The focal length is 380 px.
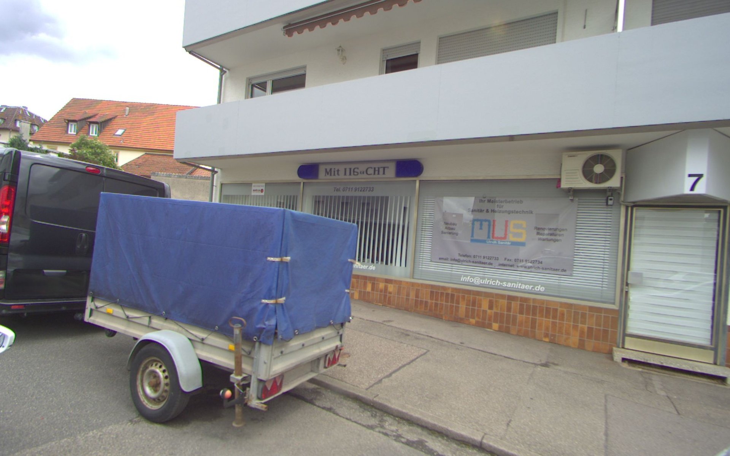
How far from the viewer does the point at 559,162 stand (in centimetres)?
620

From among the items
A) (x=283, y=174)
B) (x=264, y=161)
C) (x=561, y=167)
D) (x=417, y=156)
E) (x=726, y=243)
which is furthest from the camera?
(x=283, y=174)

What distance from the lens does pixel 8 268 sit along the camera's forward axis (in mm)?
3704

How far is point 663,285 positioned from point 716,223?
1.05 meters

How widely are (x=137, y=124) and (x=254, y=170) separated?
135 ft

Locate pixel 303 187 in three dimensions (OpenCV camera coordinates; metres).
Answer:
(-1.51, -1.16, 8.92)

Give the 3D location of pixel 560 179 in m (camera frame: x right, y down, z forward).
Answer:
(3.18, -0.92, 6.17)

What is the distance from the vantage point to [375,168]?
25.6ft

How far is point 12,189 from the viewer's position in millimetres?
3703

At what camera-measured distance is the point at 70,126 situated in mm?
40737

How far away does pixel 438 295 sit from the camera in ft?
23.4

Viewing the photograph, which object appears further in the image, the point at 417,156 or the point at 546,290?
the point at 417,156

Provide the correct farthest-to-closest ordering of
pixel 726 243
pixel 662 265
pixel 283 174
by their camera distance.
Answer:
pixel 283 174
pixel 662 265
pixel 726 243

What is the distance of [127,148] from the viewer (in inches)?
1562

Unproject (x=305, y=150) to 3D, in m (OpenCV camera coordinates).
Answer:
(-1.16, -1.60, 7.14)

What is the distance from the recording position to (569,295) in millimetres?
6043

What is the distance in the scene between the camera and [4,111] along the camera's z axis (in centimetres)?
6782

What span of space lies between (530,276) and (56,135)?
2025 inches

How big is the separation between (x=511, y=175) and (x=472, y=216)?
95 cm

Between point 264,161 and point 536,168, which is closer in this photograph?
point 536,168

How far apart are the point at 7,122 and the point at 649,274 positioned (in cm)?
9301

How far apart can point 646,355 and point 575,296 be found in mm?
1175

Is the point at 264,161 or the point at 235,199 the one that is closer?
the point at 264,161
